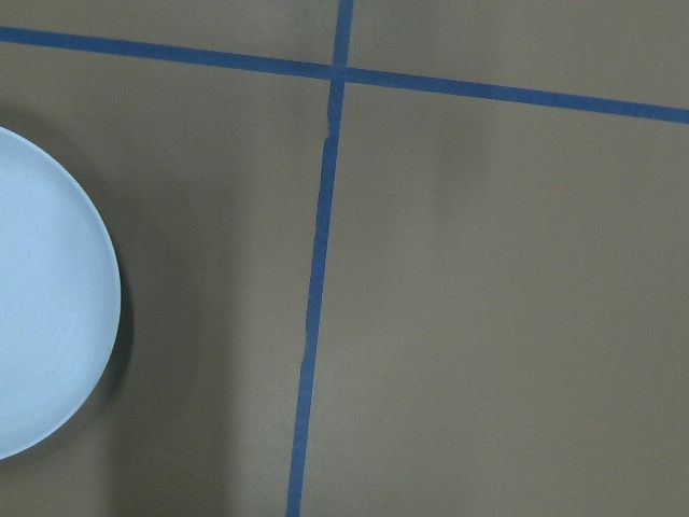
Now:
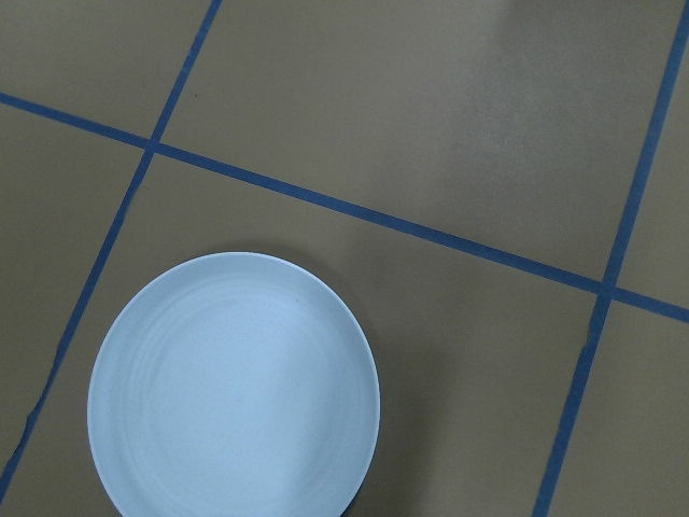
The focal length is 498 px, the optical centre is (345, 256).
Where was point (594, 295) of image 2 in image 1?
[327, 81]
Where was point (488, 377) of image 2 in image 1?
[237, 194]
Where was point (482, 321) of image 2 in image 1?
[218, 136]
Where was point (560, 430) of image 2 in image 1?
[318, 228]
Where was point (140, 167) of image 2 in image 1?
out of view
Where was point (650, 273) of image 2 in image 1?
[378, 44]
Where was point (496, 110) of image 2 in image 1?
out of view
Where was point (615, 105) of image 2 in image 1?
out of view
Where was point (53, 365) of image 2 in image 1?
out of view
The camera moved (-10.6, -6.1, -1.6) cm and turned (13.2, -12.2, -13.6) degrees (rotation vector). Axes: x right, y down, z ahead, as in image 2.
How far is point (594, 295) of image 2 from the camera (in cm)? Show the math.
Same point in image 1: (327, 81)
Lens distortion: small
Without the rotation = (327, 81) rotated by (-13.2, 12.2, 13.6) degrees = (459, 212)
Parallax in x = 459 - 594 = -135 px
Pixels from centre = 459 - 345 = 114 px
Depth = (focal length * move right - pixels from centre * move ahead) / parallax = (498 * (-10.6) - 114 * (-1.6)) / (-135) = (-5278.8 - (-182.4)) / (-135) = -5096.4 / (-135) = 37.8 cm
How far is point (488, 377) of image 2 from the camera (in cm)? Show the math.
Same point in image 1: (237, 194)
Lens distortion: small
Without the rotation = (237, 194) rotated by (-13.2, 12.2, 13.6) degrees = (348, 298)
Parallax in x = 348 - 488 = -140 px
Pixels from centre = 348 - 345 = 3 px
Depth = (focal length * move right - pixels from centre * move ahead) / parallax = (498 * (-10.6) - 3 * (-1.6)) / (-140) = (-5278.8 - (-4.8)) / (-140) = -5274 / (-140) = 37.7 cm
